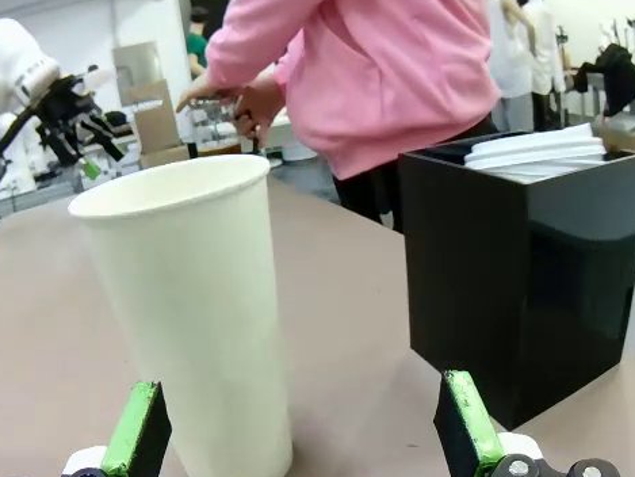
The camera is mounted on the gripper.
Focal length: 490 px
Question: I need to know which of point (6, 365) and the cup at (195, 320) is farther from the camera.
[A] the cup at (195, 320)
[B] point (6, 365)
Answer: [B]

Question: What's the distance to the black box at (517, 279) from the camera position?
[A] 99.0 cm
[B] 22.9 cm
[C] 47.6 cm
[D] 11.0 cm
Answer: [B]

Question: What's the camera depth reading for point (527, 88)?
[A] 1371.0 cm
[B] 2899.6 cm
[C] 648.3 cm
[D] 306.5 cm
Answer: [D]

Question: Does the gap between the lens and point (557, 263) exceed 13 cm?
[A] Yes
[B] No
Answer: [A]

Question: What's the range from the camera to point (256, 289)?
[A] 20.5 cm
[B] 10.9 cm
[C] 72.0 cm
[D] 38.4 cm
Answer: [A]

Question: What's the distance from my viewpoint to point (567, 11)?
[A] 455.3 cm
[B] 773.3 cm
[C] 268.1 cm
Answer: [A]

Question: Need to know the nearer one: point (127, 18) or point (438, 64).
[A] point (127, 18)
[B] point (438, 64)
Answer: [B]

